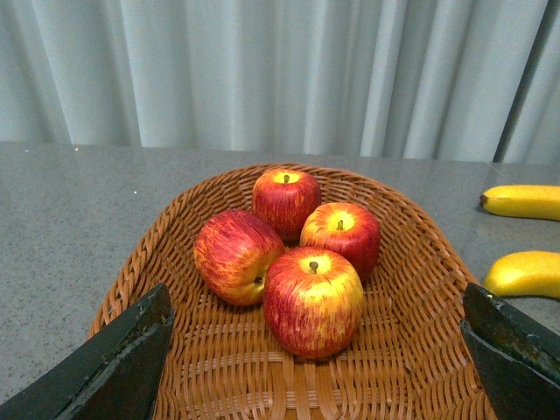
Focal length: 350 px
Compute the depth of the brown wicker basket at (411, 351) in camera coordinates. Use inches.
approximately 9.9 in
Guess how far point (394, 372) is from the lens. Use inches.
approximately 9.4 in
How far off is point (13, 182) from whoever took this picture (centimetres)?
approximately 51.3 cm
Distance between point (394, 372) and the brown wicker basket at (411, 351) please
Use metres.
approximately 0.023 m
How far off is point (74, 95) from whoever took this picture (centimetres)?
approximately 60.6 cm
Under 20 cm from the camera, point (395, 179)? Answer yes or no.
no
